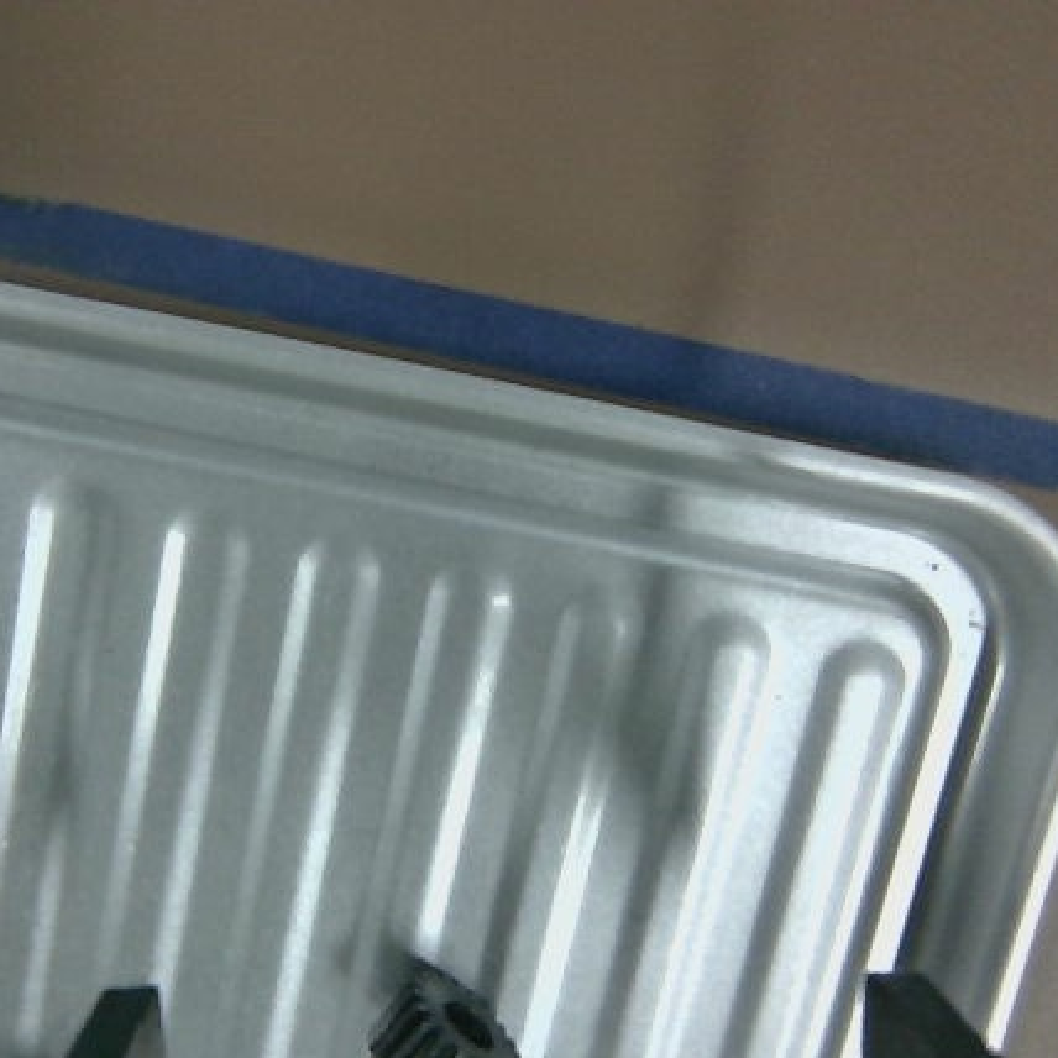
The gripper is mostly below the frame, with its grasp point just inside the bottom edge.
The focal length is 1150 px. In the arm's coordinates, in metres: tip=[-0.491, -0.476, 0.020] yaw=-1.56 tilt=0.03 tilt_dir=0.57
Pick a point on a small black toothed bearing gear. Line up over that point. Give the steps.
Small black toothed bearing gear: at (446, 1056)
Where the gripper would land: (497, 944)
Error right in the image ≈ -0.008 m
Error up in the image ≈ -0.010 m
Image right, in the arm's axes = (cos(yaw), sin(yaw)) = (cos(-1.56), sin(-1.56)) = (0.011, -1.000)
Image up, in the arm's axes = (-sin(yaw), cos(yaw)) = (1.000, 0.011)
Move = error right × image right + error up × image up = -0.008 × (0.011, -1.000) + (-0.010) × (1.000, 0.011) = (-0.010, 0.008) m
New position = tip + move = (-0.491, -0.476) + (-0.010, 0.008) = (-0.501, -0.468) m
Distance to move = √((-0.010)² + 0.008²) = 0.013 m
Lined up to begin with (within 0.02 m)? 0.013 < 0.02, so yes
